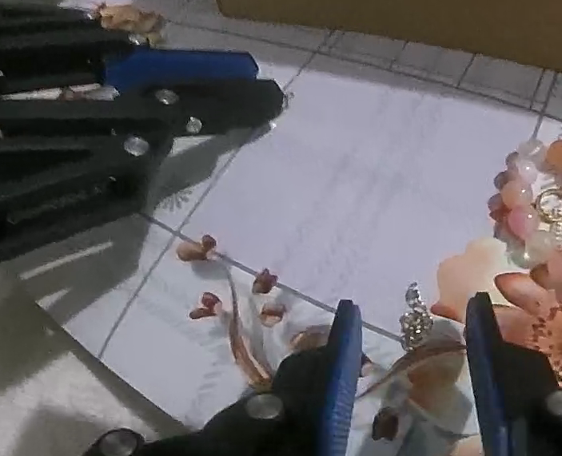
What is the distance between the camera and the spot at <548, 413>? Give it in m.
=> Approximately 0.070 meters.
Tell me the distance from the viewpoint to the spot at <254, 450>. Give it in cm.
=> Approximately 7.1 centimeters.
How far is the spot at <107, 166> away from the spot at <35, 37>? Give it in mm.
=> Approximately 76 millimeters.
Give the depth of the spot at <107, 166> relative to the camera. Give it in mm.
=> Approximately 112 millimeters.
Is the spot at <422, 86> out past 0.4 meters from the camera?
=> Nope.
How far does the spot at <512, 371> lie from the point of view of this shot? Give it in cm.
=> Approximately 8.5 centimeters.
